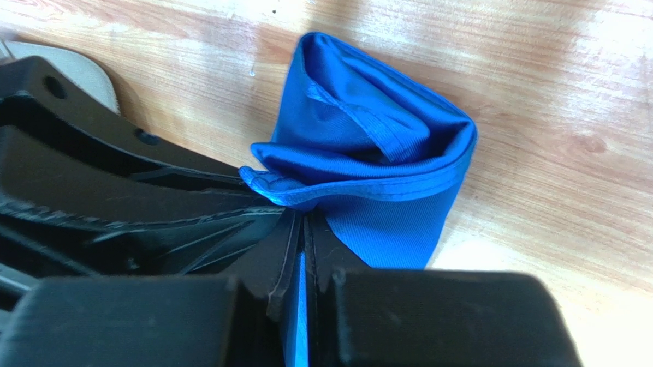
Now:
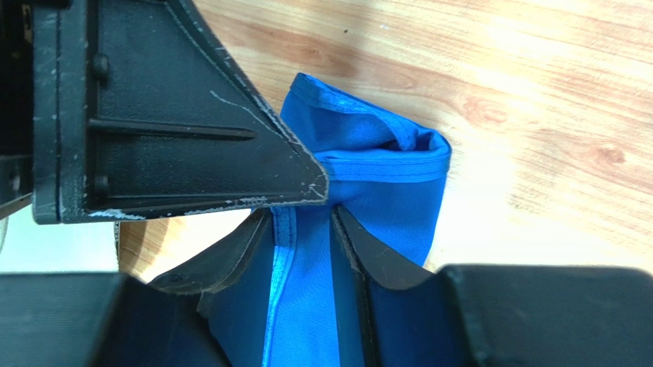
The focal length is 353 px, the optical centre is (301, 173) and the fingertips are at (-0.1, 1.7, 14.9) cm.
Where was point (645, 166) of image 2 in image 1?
[632, 156]
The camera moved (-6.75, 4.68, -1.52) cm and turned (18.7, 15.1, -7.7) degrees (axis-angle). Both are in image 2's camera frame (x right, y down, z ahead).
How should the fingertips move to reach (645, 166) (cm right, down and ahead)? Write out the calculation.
Same point in image 1: (632, 156)
Lens distortion: small
With the camera's turn undone = (632, 156) rotated by (-18.7, -15.1, 7.7) degrees = (493, 301)
Disparity in x = 493 - 645 = -152 px
Pixels from centre = 493 - 301 = 192 px
Depth = (focal length * move right - pixels from centre * move ahead) / disparity = (353 * (-6.75) - 192 * (-1.52)) / (-152) = (-2382.75 - (-291.84)) / (-152) = -2090.91 / (-152) = 13.8 cm
Right of the camera ≈ 13.6 cm
Down from the camera ≈ -0.3 cm
Offset = (right, down, depth) - fingertips = (13.6, -0.3, 13.8) - (-0.1, 1.7, 14.9) = (13.7, -2.0, -1.1) cm
Between the fingers? no
